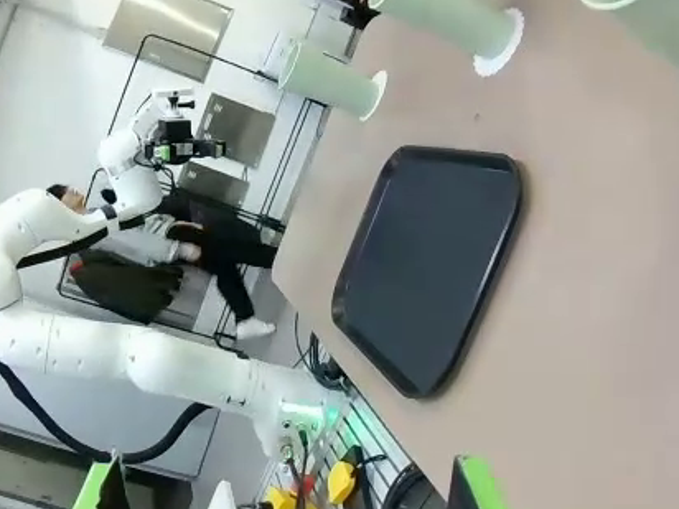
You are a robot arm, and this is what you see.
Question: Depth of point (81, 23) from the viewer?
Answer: about 155.9 in

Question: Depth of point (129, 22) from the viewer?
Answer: about 159.4 in

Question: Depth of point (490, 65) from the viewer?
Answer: about 27.1 in

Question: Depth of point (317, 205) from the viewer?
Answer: about 44.0 in

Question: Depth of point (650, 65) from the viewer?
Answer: about 17.2 in

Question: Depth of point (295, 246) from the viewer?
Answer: about 45.5 in

